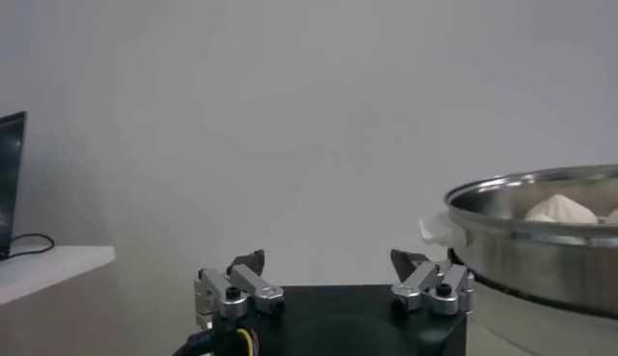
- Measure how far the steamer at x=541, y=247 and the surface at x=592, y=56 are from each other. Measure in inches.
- 21.5 in
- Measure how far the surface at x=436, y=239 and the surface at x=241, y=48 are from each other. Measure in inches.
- 20.2 in
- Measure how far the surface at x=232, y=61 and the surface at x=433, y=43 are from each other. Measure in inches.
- 15.5 in
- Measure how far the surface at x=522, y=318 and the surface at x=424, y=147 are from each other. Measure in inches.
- 15.7 in
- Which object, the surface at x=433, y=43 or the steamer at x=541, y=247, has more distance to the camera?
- the surface at x=433, y=43
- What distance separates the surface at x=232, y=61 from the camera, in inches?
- 25.1 in
